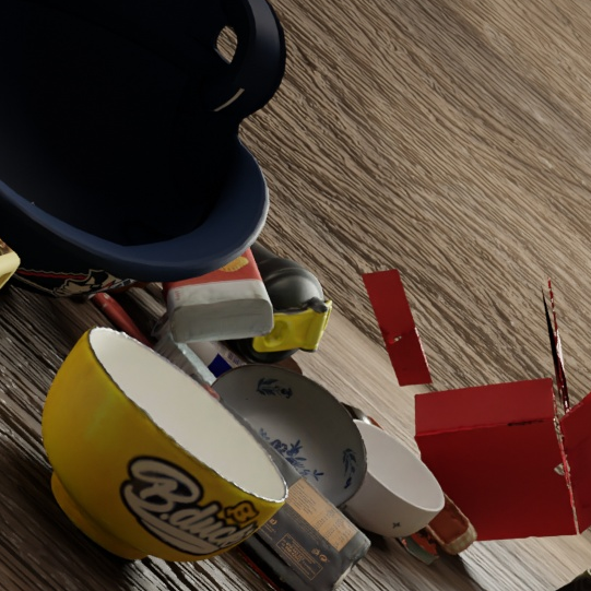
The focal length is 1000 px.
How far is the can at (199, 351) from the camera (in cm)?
85.5
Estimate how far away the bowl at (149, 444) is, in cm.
45.5
